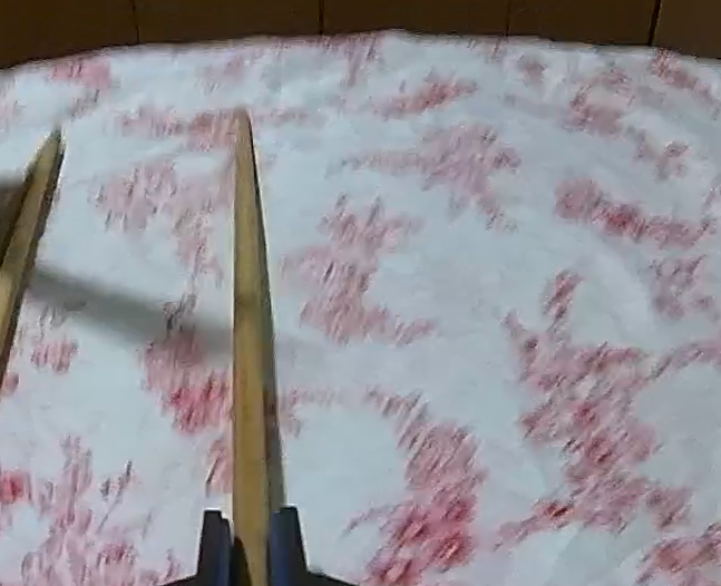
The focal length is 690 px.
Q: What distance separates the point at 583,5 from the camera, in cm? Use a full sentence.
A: In camera coordinates, the point at 583,5 has a depth of 140.8 centimeters.
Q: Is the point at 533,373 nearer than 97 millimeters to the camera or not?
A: no
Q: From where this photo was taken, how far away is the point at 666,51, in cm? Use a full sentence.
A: From the viewpoint of this photo, the point at 666,51 is 151.4 centimeters away.
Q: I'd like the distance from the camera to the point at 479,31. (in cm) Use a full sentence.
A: The range from the camera to the point at 479,31 is 142.2 centimeters.
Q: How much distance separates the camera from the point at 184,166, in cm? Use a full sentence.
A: From the viewpoint of this photo, the point at 184,166 is 25.0 centimeters away.
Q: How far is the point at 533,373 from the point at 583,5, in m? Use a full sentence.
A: Between the point at 533,373 and the point at 583,5, the distance is 1.477 meters.
